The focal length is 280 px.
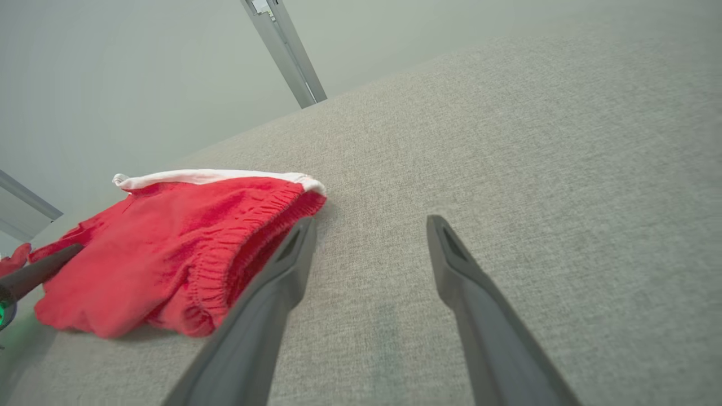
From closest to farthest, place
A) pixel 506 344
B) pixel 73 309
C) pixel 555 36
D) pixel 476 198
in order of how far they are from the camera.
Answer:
pixel 506 344 → pixel 476 198 → pixel 73 309 → pixel 555 36

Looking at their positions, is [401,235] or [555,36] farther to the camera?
[555,36]

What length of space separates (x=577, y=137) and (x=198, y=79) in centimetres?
73.9

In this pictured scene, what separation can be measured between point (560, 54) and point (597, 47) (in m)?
0.028

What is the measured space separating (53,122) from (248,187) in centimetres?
92.6

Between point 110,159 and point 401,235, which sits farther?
point 110,159

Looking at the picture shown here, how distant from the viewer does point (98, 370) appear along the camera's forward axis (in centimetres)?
18.0

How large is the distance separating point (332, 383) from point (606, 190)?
6.53 inches

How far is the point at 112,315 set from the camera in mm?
169

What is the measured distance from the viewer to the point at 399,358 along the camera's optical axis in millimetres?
124

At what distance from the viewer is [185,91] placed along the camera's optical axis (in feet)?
2.155

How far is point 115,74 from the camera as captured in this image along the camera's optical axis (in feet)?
2.041

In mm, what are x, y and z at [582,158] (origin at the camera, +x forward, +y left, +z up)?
(157, -127, 25)

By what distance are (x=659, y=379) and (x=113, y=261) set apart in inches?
12.05

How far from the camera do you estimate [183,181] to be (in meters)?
0.215

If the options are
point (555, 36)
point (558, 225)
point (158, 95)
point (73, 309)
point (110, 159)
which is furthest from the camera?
point (110, 159)

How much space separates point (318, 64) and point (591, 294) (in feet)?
2.158

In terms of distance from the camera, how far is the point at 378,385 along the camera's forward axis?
120 millimetres

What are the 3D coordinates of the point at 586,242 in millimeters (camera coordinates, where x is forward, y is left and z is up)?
(127, -105, -18)

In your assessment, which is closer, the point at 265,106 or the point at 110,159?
the point at 265,106

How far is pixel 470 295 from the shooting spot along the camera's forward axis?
73 mm

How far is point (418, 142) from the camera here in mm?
218

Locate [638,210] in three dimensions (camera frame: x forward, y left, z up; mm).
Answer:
(128, -132, -4)
